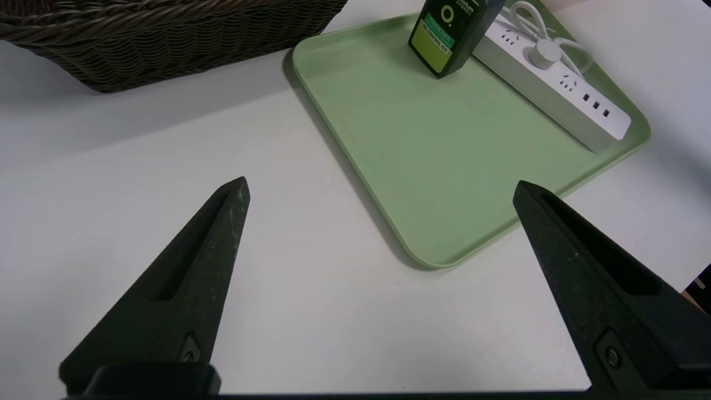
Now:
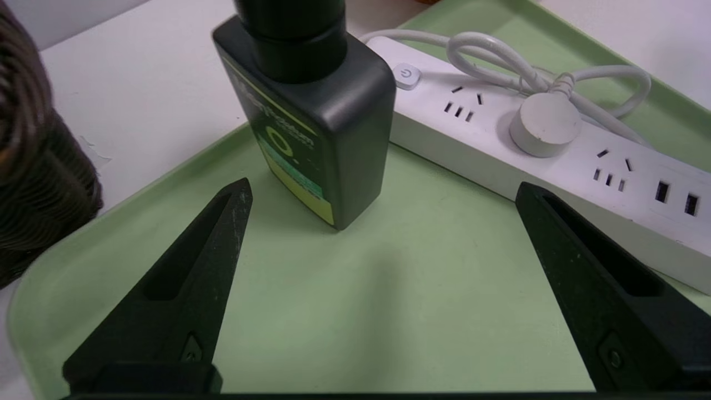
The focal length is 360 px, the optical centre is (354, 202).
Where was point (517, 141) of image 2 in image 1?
[531, 59]
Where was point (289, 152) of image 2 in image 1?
[449, 19]
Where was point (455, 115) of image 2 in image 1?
[506, 40]
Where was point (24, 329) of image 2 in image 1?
[295, 68]
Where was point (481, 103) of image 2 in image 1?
[517, 39]
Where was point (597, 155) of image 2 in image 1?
[563, 76]
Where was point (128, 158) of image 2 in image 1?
hidden
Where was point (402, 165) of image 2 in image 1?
[470, 63]
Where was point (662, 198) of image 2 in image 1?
[585, 99]
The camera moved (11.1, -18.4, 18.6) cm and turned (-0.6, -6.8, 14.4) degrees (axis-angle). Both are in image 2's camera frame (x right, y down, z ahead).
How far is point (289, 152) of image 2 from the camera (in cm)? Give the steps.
In image 1: (449, 19)
Lens distortion: small
Without the rotation = (449, 19) rotated by (0.6, 6.8, -14.4) degrees = (445, -16)
Disparity in y = -16 - 152 = -168 px
Pixels from centre = -16 - 202 = -218 px
Depth = (focal length × move down - pixels from centre × move ahead) / disparity = (360 × (-18.4) - (-218) × 18.6) / (-168) = (-6624 - (-4054.8)) / (-168) = -2569.2 / (-168) = 15.3 cm
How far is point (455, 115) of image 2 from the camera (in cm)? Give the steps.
In image 1: (506, 40)
Lens distortion: small
Without the rotation = (506, 40) rotated by (0.6, 6.8, -14.4) degrees = (510, -13)
Disparity in y = -13 - 115 = -128 px
Pixels from centre = -13 - 202 = -215 px
Depth = (focal length × move down - pixels from centre × move ahead) / disparity = (360 × (-18.4) - (-215) × 18.6) / (-128) = (-6624 - (-3999)) / (-128) = -2625 / (-128) = 20.5 cm
